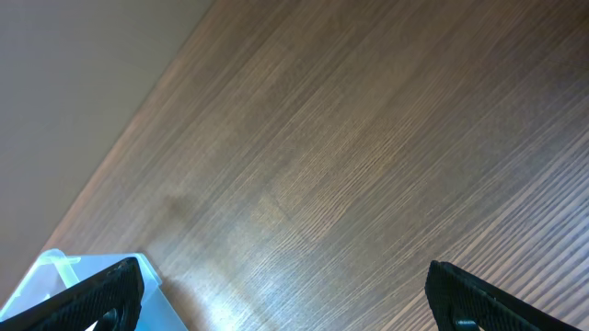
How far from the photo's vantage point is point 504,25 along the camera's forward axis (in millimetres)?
334

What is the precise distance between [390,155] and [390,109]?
0.057m

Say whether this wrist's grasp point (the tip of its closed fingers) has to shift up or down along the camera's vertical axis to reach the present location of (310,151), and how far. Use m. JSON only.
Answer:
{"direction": "up", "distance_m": 0.052}

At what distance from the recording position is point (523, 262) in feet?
0.986

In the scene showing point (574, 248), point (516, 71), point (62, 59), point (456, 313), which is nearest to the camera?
point (456, 313)

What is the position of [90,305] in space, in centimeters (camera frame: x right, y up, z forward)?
(-4.7, -3.3, 7.0)

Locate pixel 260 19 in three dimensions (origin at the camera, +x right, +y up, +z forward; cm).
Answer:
(-4.7, 22.0, 45.3)

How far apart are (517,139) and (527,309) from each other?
322mm

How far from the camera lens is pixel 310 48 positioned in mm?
417

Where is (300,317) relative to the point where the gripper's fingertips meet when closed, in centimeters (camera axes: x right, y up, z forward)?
(1.1, -15.8, 27.8)

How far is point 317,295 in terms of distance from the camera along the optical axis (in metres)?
0.370

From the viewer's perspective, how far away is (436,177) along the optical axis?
1.111ft

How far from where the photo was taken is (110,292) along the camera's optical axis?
0.078 m

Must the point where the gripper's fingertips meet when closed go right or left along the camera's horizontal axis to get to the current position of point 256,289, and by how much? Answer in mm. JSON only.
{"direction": "left", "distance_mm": 47}

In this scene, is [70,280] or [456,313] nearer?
[456,313]

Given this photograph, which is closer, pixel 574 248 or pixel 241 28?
pixel 574 248

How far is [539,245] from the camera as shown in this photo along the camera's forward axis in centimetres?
29.7

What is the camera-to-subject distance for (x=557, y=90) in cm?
30.9

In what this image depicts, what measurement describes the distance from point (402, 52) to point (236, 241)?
1.090 ft

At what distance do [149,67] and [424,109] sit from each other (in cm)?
42.7

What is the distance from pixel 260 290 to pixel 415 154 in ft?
0.864

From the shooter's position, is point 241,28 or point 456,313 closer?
point 456,313

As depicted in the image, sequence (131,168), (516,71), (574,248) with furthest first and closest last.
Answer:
(131,168) → (516,71) → (574,248)

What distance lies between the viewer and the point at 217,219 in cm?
43.5

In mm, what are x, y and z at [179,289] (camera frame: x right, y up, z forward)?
(-169, -187, 444)

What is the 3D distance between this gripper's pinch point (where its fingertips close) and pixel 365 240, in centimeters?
28.3

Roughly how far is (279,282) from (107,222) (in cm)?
33.2
